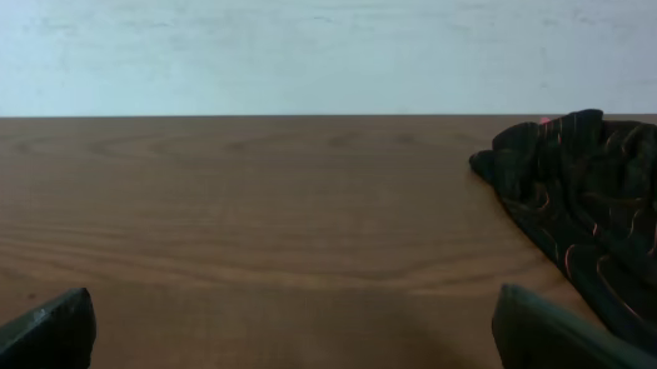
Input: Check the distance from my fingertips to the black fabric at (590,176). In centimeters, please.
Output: 43.8cm
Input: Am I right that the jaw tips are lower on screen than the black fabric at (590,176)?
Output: yes
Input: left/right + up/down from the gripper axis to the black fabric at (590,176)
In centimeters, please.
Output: right: 30.2cm, down: 10.4cm
